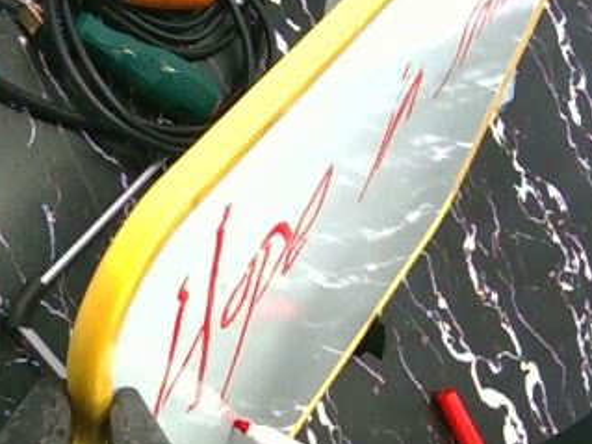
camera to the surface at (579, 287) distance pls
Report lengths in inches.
25.7

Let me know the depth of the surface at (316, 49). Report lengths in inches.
5.9

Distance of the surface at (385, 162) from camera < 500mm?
yes

